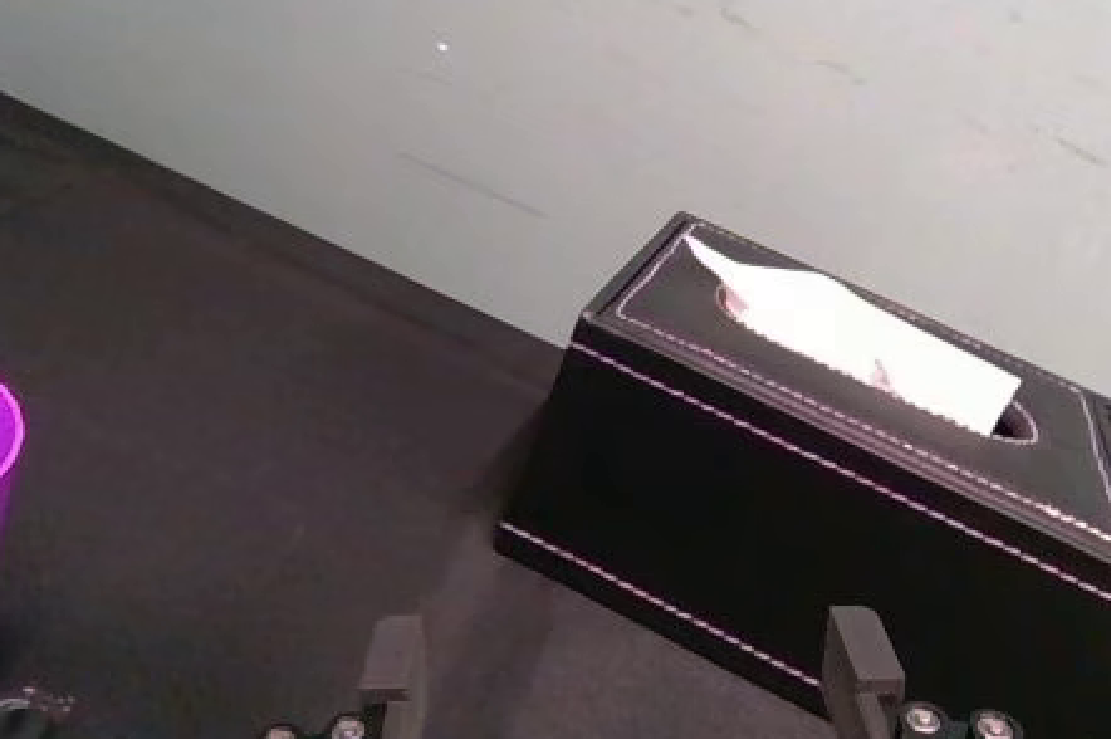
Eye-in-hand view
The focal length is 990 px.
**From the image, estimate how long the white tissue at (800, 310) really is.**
4.2 inches

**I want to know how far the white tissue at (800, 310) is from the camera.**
13.4 inches

